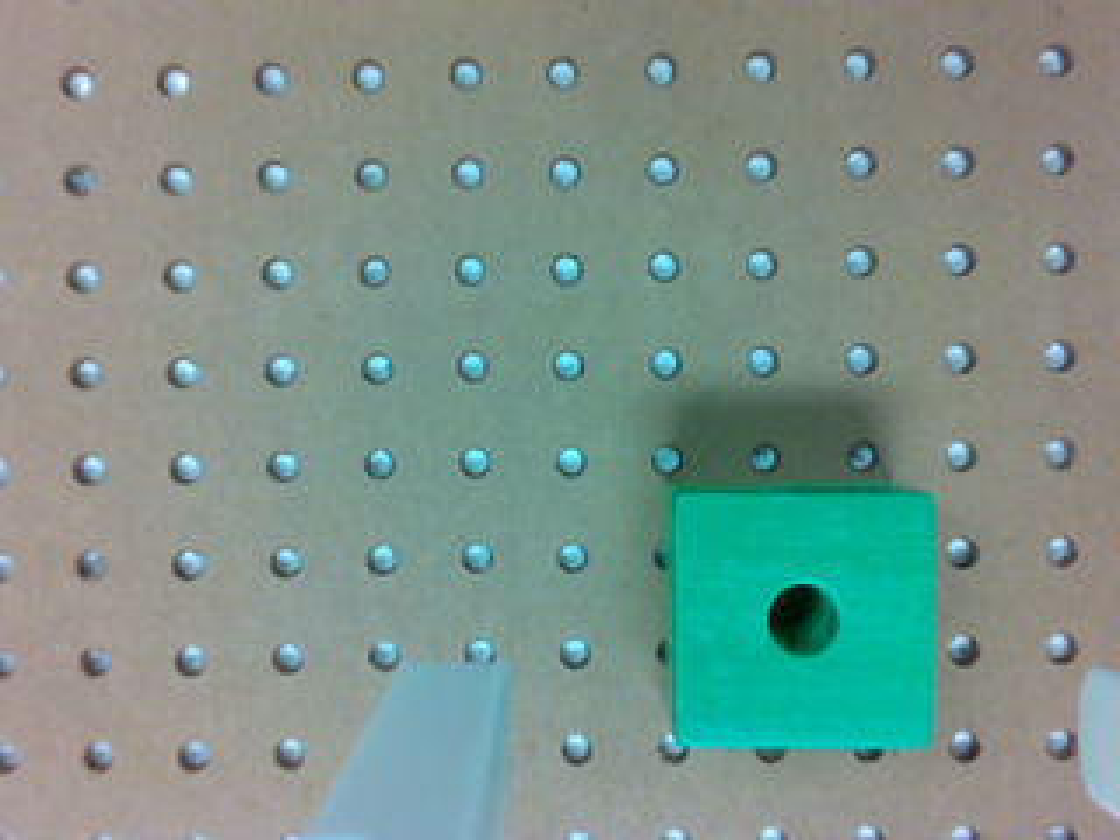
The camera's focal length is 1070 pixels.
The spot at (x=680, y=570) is 1.2 inches above the table.
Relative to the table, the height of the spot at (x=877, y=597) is 1.2 inches.
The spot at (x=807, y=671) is 1.2 inches above the table.
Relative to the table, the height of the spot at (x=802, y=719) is 1.2 inches.
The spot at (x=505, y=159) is 0.0 inches above the table.
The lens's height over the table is 10.7 inches.
